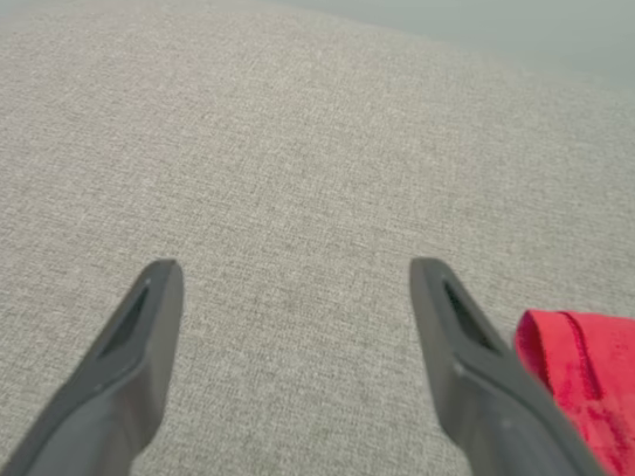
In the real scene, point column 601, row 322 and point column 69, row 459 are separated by 0.18m, point to point.
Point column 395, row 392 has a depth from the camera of 0.19m.
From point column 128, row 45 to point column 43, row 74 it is 0.05m.
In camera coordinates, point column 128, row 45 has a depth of 0.33m.
